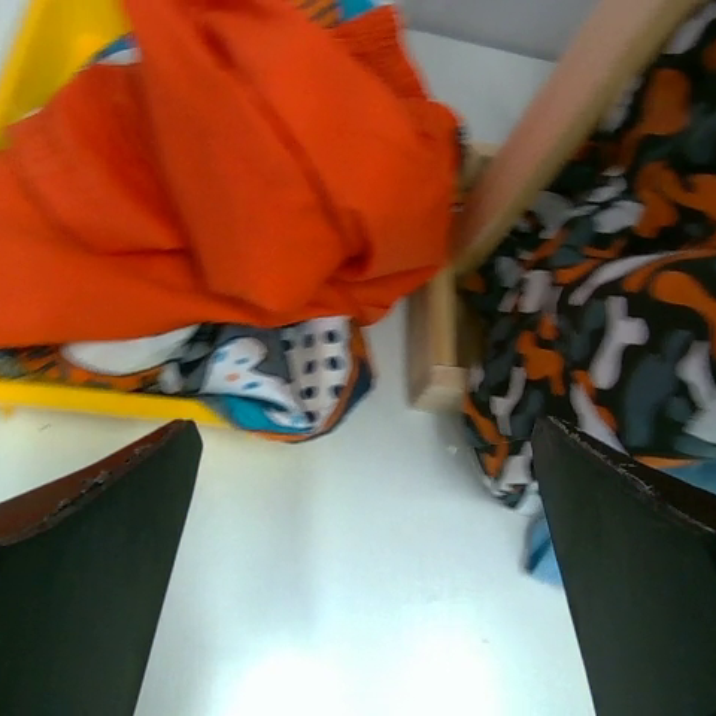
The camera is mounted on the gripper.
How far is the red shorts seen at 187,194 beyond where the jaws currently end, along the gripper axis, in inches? Close to 7.4 in.
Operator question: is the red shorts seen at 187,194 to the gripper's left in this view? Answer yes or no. yes
